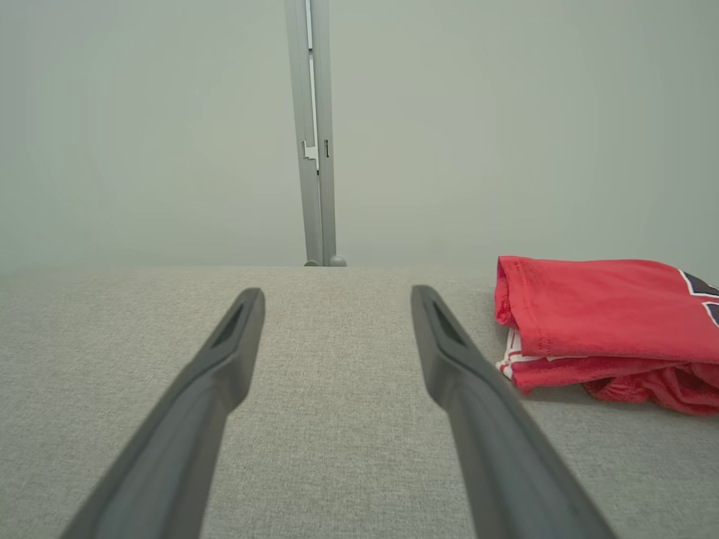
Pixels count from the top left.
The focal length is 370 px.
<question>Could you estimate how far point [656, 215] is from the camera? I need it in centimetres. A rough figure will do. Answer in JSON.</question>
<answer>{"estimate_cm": 79}</answer>
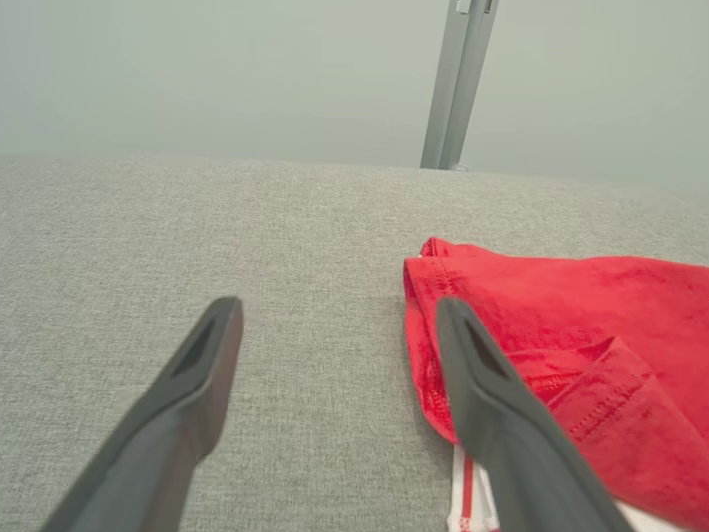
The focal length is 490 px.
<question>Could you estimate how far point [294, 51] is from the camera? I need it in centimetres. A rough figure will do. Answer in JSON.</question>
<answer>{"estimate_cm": 70}</answer>
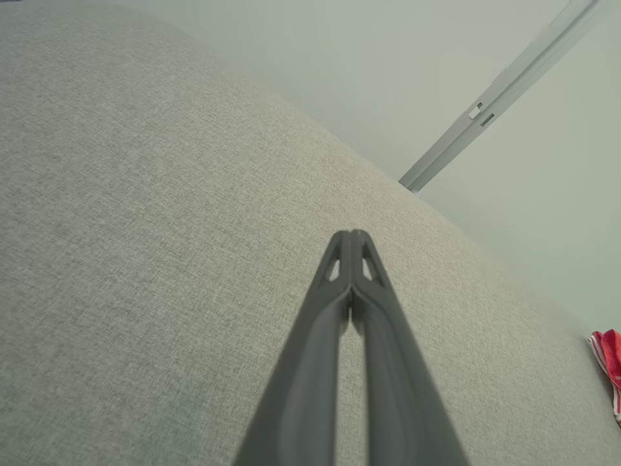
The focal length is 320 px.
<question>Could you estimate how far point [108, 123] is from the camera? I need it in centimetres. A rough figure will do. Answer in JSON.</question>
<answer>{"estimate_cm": 24}</answer>
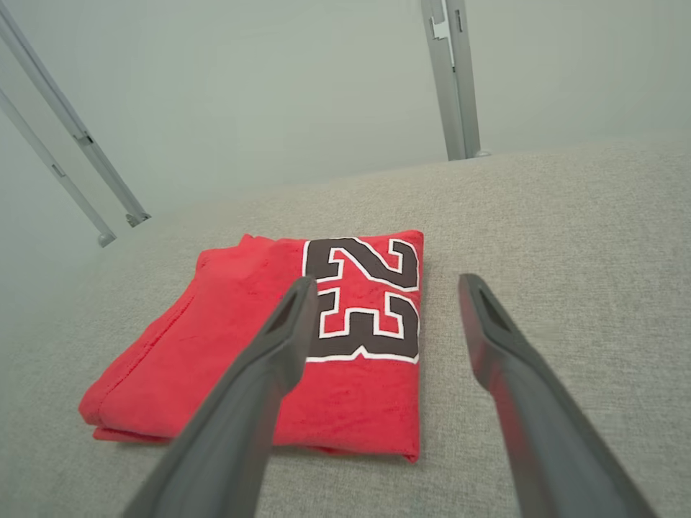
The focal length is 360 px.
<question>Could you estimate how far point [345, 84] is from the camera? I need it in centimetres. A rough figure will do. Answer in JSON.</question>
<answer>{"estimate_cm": 73}</answer>
